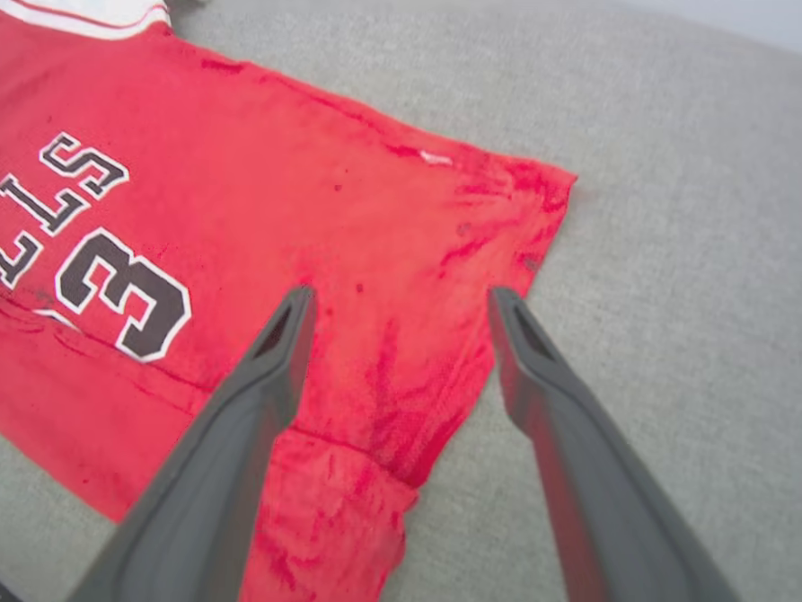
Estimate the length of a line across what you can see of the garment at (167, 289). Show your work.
Physical size ≈ 24.7 cm
Endpoints: (64, 484), (281, 75)
Size in the image = √((281 − 64)² + (484 − 75)²) = 463 px
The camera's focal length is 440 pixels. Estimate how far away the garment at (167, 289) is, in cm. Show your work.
Depth = focal length × physical size / size in the image = 440 × 24.7 / 463 = 23.5 cm
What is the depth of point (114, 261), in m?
0.233
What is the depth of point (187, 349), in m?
0.212
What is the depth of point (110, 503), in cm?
18.8
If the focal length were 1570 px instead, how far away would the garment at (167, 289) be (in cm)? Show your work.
Depth = focal length × physical size / size in the image = 1570 × 24.7 / 463 = 83.8 cm
